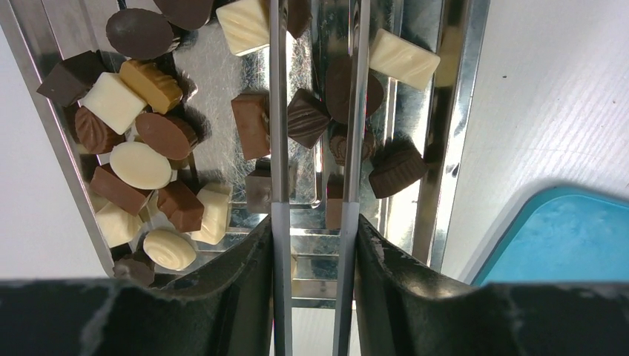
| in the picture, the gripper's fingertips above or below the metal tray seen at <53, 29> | Below. |
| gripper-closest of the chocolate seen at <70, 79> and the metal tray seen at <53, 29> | The chocolate. |
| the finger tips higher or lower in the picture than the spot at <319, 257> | Higher. |
